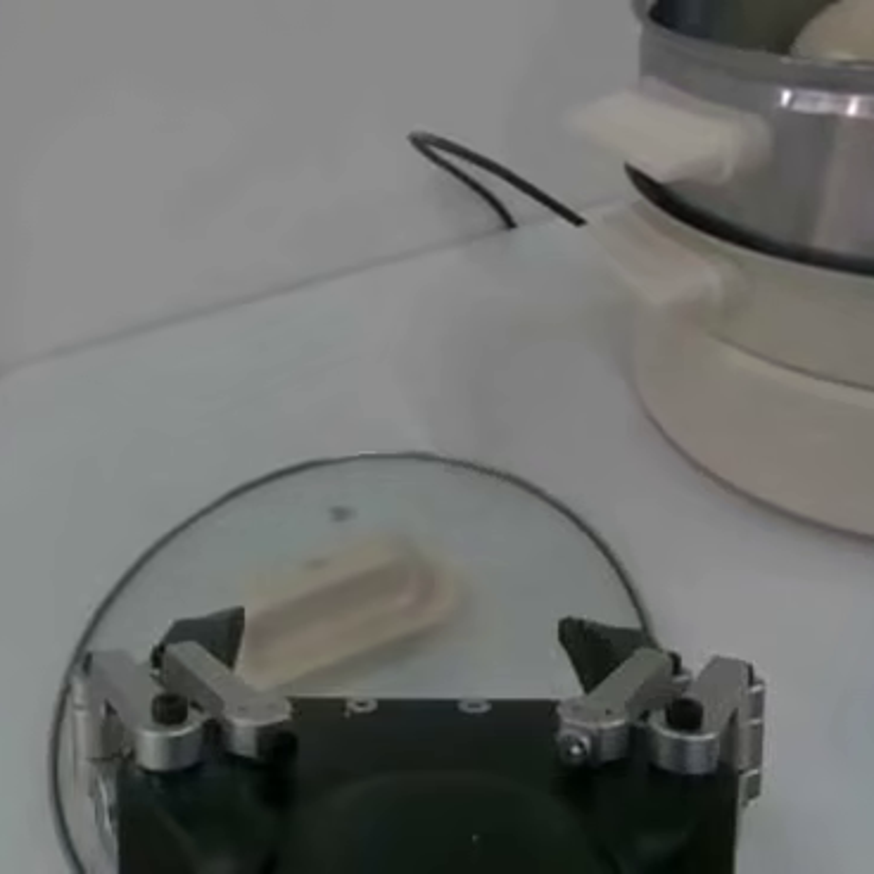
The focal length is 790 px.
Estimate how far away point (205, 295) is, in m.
0.652
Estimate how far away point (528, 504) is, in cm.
41.9
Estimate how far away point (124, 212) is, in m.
0.599
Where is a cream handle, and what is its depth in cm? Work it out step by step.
Pixel: (347, 599)
Opposite edges: (320, 557), (360, 657)
Apparent span = sqrt((360 - 320)^2 + (657 - 557)^2) = 108 px
True span ≈ 4.7 cm
Distance = focal length * true span / apparent span = 790 * 4.7 / 108 = 34.4 cm
